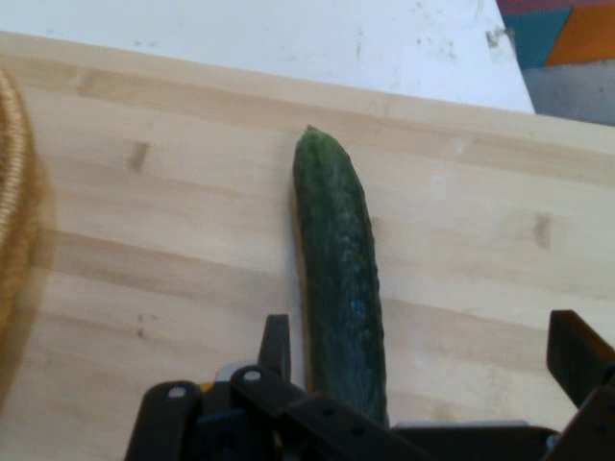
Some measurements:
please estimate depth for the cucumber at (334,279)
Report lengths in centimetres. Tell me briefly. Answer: 29.1 centimeters from the camera.
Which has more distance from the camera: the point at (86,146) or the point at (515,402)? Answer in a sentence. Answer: The point at (86,146) sits farther back.
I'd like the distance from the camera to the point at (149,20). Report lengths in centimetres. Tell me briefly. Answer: Roughly 44.2 centimeters from the viewpoint.
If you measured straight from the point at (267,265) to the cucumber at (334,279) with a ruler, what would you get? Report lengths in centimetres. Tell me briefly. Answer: About 6.0 centimeters.
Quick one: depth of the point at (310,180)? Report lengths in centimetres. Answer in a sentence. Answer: It's roughly 31.8 centimeters from the lens.
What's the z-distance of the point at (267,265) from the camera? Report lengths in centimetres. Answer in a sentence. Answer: It's roughly 33.8 centimeters from the lens.
